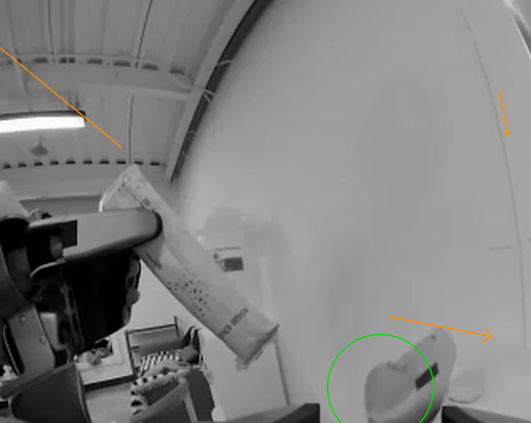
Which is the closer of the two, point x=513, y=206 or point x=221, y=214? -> When point x=513, y=206 and point x=221, y=214 are compared by distance to the camera, the closer is point x=513, y=206.
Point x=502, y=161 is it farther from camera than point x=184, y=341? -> No
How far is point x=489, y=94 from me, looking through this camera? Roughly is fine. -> The estimated depth of point x=489, y=94 from the camera is 366 mm.
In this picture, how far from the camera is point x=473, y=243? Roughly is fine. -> Seen from the camera, point x=473, y=243 lies at a depth of 363 mm.
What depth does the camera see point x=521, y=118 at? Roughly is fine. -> The depth at point x=521, y=118 is 305 mm.
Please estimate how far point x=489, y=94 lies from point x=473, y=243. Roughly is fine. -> The distance from point x=489, y=94 to point x=473, y=243 is 307 mm.
